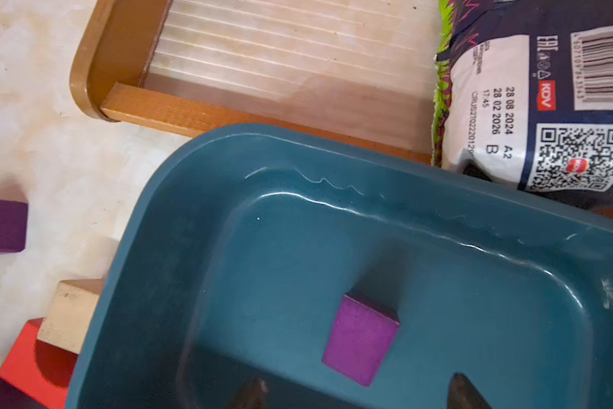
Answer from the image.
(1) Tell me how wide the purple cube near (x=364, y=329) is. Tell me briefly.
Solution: Approximately 0.028 m.
